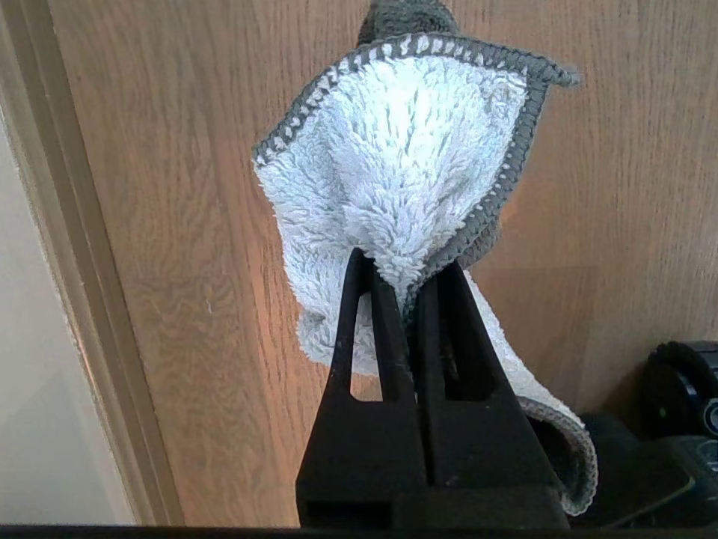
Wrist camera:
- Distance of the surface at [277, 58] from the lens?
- 42.7 centimetres
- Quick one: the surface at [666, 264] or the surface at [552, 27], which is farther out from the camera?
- the surface at [666, 264]
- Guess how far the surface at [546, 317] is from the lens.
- 53.4 centimetres
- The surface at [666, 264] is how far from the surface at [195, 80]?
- 50.1 centimetres
